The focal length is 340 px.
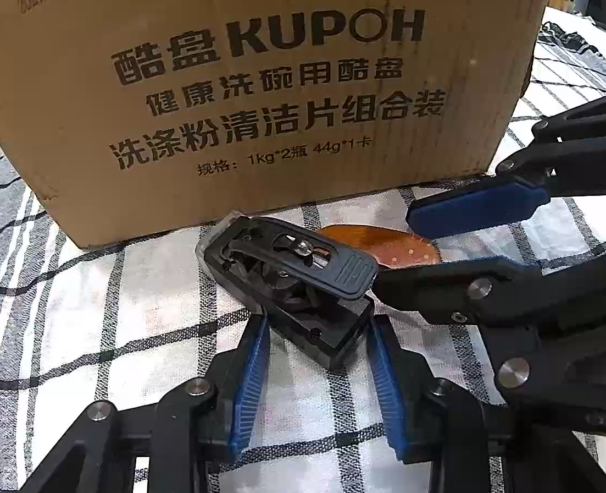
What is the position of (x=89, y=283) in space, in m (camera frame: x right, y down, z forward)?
(-0.108, 0.019, 0.147)

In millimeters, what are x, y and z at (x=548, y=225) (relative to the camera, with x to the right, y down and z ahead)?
(130, -10, 145)

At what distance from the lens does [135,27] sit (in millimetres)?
76

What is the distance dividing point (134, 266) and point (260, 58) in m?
0.112

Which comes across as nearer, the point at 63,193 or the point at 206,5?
the point at 206,5

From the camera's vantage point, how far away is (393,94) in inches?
4.52

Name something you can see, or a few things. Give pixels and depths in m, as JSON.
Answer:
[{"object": "printed cardboard box", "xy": [256, 47], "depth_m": 0.091}]

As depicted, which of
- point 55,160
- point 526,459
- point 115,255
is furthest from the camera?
point 115,255

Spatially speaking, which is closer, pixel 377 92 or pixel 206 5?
pixel 206 5

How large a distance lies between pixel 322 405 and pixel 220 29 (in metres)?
0.128

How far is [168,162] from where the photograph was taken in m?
0.122

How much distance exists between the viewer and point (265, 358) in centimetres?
11.1

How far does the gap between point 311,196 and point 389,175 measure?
39 millimetres

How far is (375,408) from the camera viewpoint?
4.30 inches

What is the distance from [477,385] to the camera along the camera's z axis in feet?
0.356

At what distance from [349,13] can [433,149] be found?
0.258 feet

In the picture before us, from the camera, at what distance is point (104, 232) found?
0.481 feet

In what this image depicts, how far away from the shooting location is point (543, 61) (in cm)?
26.9
